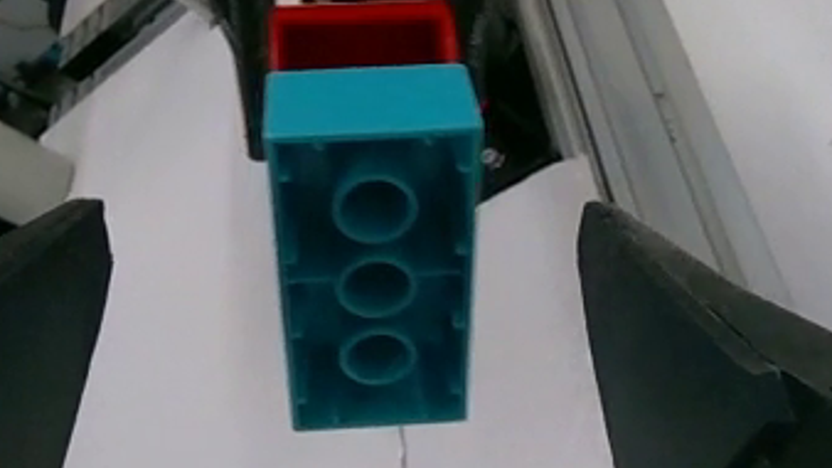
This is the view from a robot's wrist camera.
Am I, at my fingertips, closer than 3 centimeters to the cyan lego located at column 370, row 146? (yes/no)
Yes.
